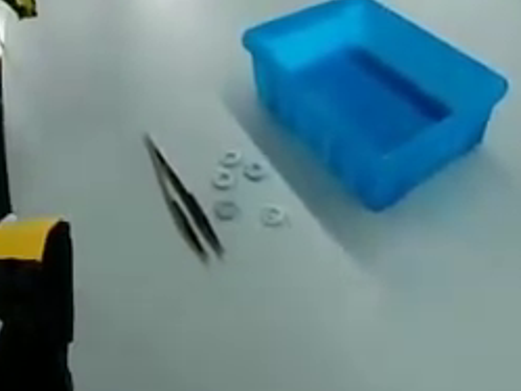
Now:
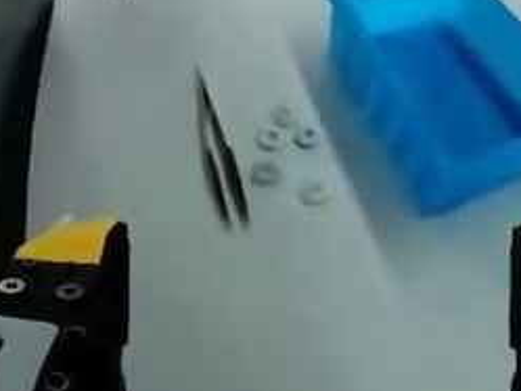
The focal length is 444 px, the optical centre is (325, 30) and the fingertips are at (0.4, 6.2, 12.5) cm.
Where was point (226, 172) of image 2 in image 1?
[193, 215]
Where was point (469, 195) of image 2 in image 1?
[408, 186]
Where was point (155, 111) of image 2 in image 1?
[116, 175]
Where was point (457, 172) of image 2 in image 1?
[391, 169]
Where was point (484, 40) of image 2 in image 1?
[393, 53]
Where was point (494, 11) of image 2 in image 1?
[397, 26]
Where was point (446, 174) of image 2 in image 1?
[382, 173]
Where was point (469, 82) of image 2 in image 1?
[388, 91]
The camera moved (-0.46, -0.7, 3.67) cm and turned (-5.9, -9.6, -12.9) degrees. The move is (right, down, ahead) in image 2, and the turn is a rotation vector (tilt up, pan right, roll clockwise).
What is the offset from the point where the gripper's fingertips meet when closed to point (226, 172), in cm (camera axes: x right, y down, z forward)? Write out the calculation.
Match in image 1: (193, 215)
Lens distortion: too large to triangulate
Depth by eye ≈ 23.7 cm
Right of the camera ≈ -5.6 cm
Down from the camera ≈ 8.0 cm
From the fingertips = (right, down, depth) − fingertips = (-5.6, 8.0, 23.7) − (0.4, 6.2, 12.5) = (-6.0, 1.8, 11.2) cm
Between the fingers? no
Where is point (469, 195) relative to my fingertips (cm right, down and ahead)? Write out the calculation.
Match in image 1: (408, 186)
Lens distortion: too large to triangulate
Depth by eye ≈ 22.1 cm
Right of the camera ≈ 7.9 cm
Down from the camera ≈ 9.0 cm
From the fingertips = (right, down, depth) − fingertips = (7.9, 9.0, 22.1) − (0.4, 6.2, 12.5) = (7.5, 2.8, 9.6) cm
Between the fingers? no
